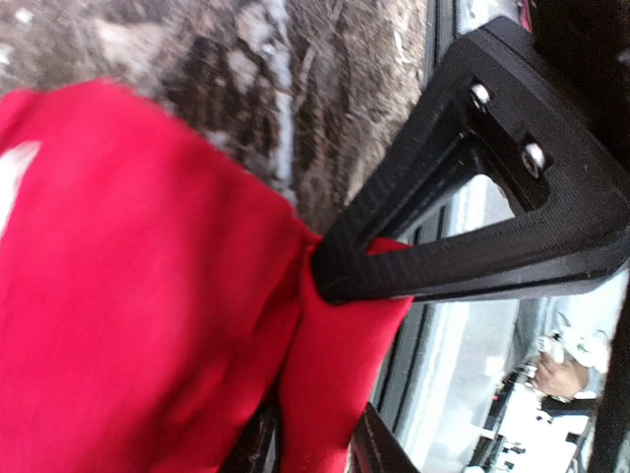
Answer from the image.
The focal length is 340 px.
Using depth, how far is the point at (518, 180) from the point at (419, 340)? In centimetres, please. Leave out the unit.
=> 13
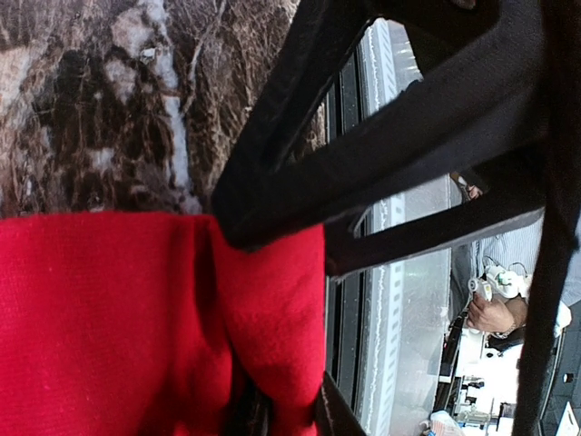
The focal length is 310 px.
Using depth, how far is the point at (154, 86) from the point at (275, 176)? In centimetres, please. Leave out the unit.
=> 4
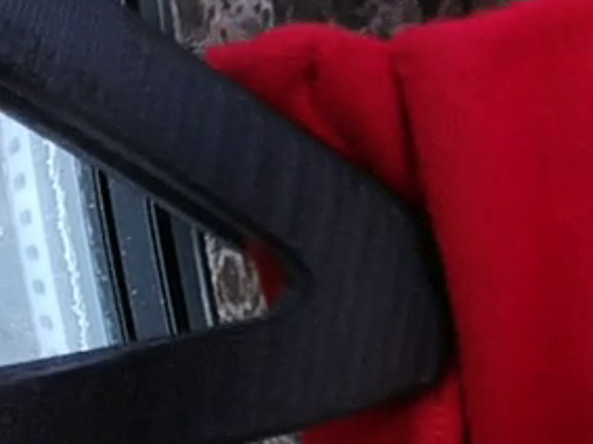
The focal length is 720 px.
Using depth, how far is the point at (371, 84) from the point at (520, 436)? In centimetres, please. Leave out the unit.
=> 4
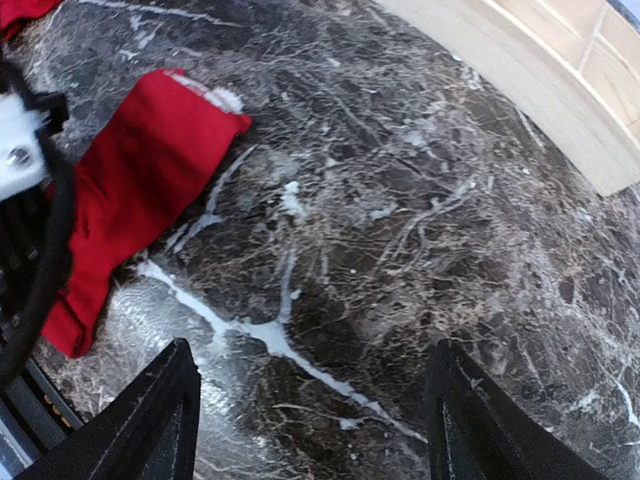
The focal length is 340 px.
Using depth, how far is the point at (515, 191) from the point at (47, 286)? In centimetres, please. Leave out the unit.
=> 22
